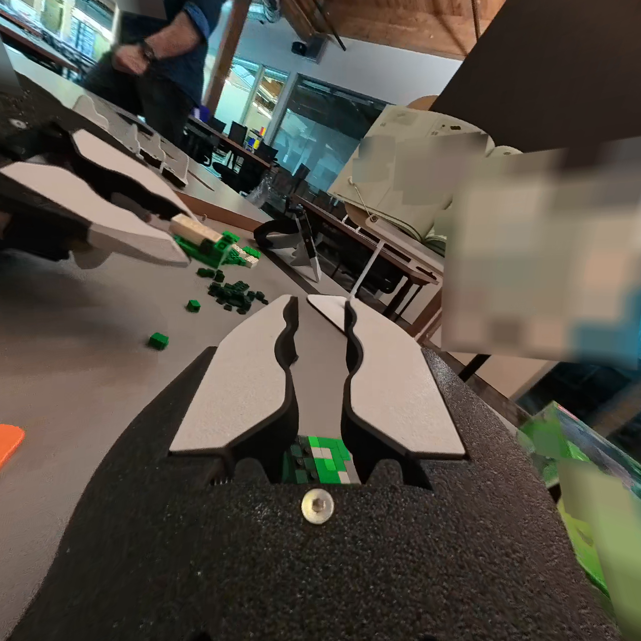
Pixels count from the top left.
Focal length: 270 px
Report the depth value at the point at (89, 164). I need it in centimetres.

16.9 centimetres

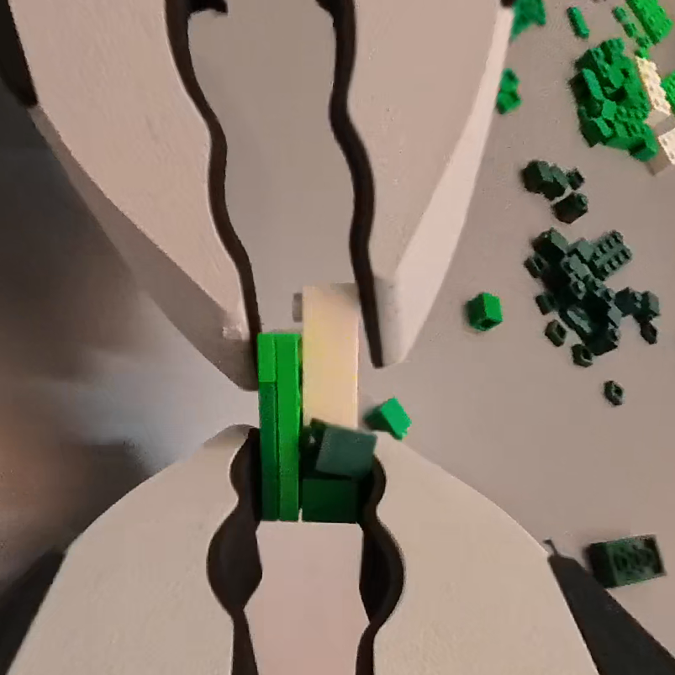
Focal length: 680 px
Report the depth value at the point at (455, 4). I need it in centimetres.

10.9 centimetres

